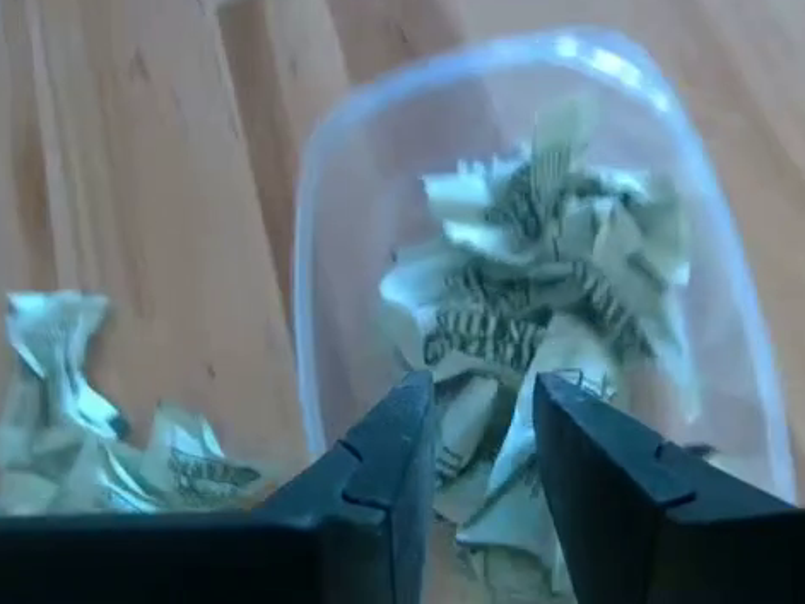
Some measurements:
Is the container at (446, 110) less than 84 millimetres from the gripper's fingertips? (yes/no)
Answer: No
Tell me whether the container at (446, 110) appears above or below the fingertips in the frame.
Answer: Above
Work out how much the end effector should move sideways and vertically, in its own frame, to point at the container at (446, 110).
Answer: Left: 7 millimetres, then up: 49 millimetres
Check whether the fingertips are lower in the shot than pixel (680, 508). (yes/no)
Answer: No
